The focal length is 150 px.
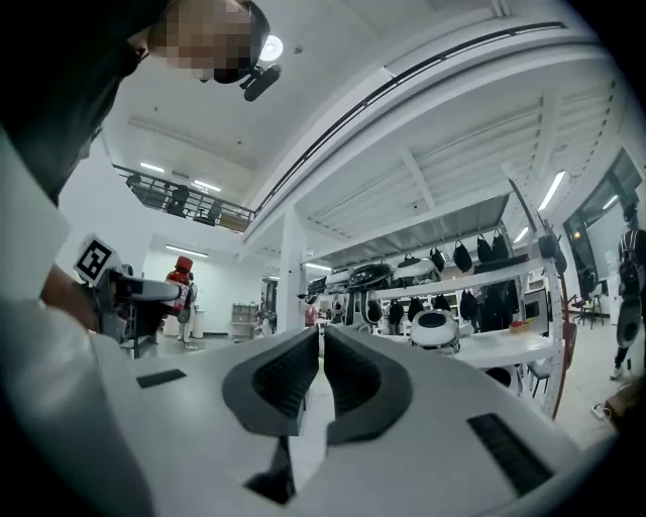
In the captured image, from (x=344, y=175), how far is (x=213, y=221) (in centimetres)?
372.5

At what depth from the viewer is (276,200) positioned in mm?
2298

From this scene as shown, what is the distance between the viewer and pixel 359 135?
4.097ft

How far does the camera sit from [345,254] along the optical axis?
4.868 ft

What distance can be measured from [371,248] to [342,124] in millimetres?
2007

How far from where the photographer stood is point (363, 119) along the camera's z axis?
1121mm

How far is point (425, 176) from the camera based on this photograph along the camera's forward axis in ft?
5.483

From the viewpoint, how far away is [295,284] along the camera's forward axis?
165.3cm

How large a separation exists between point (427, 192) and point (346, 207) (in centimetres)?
122.8

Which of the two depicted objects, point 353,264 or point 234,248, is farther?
point 234,248

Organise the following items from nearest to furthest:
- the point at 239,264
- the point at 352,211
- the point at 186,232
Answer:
the point at 352,211 → the point at 186,232 → the point at 239,264

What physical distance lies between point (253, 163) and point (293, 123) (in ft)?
6.948

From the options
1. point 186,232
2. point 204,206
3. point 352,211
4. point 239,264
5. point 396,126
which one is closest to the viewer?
point 396,126

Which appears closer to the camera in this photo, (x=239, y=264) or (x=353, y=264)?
(x=353, y=264)

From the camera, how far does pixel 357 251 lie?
1.401 m

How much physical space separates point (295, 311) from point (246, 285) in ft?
11.923

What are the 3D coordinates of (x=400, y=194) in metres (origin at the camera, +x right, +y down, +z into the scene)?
(1.156, -0.898, 2.071)

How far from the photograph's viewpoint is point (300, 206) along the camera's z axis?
201.1 centimetres

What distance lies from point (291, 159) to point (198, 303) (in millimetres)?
4867

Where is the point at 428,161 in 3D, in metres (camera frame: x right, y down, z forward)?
(1.251, -1.106, 1.439)

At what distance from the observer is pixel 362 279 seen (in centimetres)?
102.4

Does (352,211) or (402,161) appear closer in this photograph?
(402,161)

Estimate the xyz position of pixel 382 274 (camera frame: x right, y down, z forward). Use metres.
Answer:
(0.417, 0.142, 1.038)
